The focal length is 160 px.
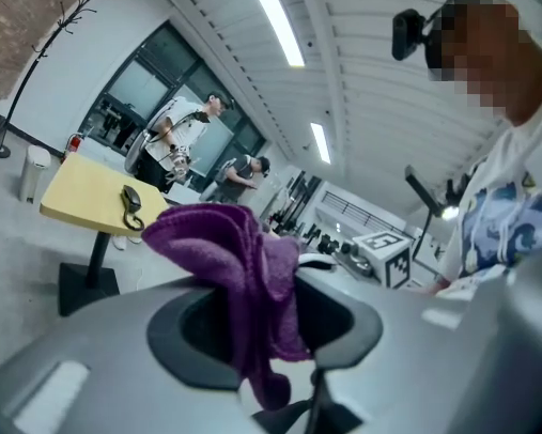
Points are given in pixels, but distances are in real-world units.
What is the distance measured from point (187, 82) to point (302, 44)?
6.413ft

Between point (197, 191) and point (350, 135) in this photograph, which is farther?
point (197, 191)

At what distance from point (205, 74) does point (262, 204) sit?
338.3 cm

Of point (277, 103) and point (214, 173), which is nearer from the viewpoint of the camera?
point (277, 103)

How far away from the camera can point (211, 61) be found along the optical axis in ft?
5.839

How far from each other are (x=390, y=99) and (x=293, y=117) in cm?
190.7

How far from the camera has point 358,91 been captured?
146.9 centimetres

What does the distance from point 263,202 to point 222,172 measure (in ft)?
8.266

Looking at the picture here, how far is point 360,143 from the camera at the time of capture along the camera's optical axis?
2.404 metres

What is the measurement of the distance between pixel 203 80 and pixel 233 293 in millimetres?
3358

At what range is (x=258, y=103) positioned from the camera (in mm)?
2780

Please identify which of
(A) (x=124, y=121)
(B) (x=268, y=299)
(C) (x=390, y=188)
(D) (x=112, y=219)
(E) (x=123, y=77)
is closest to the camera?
(B) (x=268, y=299)

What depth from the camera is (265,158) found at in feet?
6.526

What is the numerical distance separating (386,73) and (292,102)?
168.7cm

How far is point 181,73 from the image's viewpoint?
1.742 metres

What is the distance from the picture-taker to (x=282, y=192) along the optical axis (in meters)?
4.851

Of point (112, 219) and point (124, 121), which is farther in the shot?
point (124, 121)

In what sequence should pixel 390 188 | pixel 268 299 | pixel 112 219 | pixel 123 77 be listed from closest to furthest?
pixel 268 299, pixel 112 219, pixel 123 77, pixel 390 188

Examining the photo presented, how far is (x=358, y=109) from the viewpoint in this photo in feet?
5.739

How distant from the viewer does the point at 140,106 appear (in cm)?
161.0

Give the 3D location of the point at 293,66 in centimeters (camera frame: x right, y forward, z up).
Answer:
(35.2, 161.0, 199.8)

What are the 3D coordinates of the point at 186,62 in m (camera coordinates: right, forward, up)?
(-1.355, 1.680, 2.489)

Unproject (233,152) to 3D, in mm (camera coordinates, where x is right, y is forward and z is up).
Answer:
(-875, 3509, 1517)
